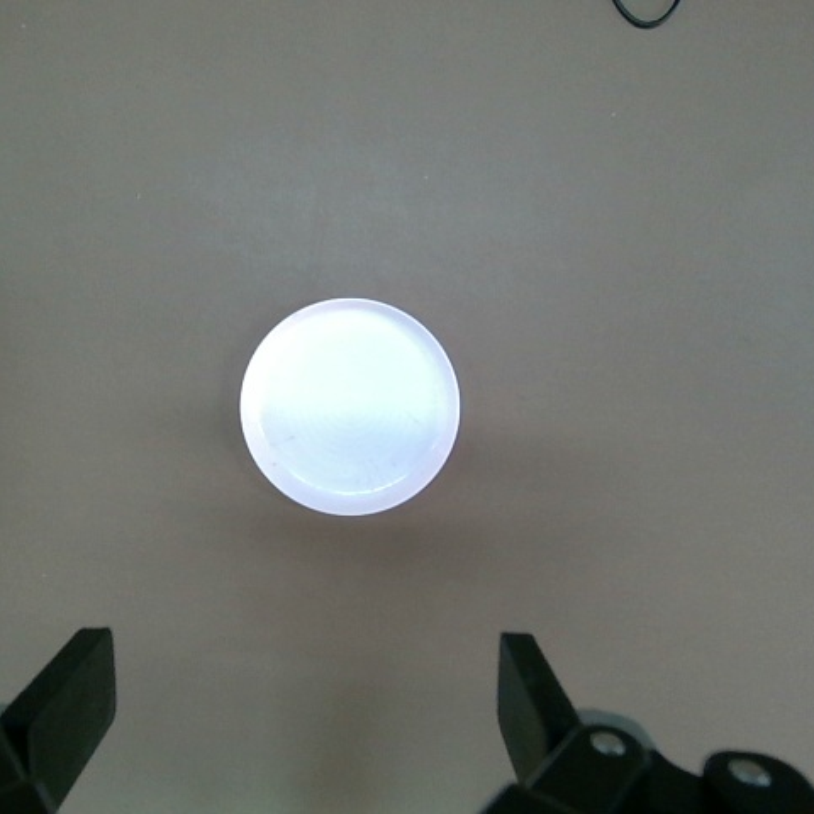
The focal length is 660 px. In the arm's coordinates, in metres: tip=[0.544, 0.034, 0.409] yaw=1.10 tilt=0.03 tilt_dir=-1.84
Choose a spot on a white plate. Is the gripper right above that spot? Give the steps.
White plate: at (346, 409)
Spot straight below the gripper: (351, 422)
Gap right in the image ≈ -0.003 m
Gap up in the image ≈ 0.011 m
Image right, in the arm's axes = (cos(yaw), sin(yaw)) = (cos(1.10), sin(1.10)) = (0.454, 0.891)
Image up, in the arm's axes = (-sin(yaw), cos(yaw)) = (-0.891, 0.454)
Move = gap right × image right + gap up × image up = -0.003 × (0.454, 0.891) + 0.011 × (-0.891, 0.454) = (-0.011, 0.002) m
New position = tip + move = (0.544, 0.034) + (-0.011, 0.002) = (0.533, 0.036) m
Length of the move = √((-0.011)² + 0.002²) = 0.011 m
Lined up (within 0.02 m)? 0.011 < 0.02, so yes
